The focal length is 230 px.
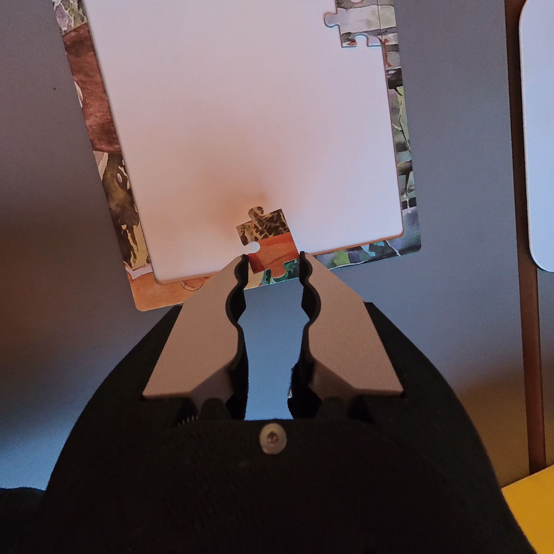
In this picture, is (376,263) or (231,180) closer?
(231,180)

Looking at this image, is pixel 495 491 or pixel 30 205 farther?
pixel 30 205

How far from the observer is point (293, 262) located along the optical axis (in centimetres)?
16.9

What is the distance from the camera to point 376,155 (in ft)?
0.57

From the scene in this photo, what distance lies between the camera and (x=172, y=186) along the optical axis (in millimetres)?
153

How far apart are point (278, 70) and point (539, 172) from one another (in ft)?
0.75

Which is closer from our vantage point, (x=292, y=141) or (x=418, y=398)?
(x=418, y=398)

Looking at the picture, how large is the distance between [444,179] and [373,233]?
2.89 inches

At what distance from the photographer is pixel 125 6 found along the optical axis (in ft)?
0.46

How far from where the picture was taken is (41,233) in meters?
0.14

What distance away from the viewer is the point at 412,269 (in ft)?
0.62

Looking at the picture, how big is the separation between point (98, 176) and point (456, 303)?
0.927ft

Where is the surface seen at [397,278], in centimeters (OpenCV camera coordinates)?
(9.7, 0.1, 18.6)

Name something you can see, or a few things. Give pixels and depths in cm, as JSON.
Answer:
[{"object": "white tray", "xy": [539, 120], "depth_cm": 19.1}]

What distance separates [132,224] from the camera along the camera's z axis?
151 millimetres

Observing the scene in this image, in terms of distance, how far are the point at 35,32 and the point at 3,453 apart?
0.845 ft

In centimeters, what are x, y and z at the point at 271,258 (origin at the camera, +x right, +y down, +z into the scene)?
(-0.3, -1.2, 14.8)

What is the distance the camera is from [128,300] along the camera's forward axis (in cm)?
15.5
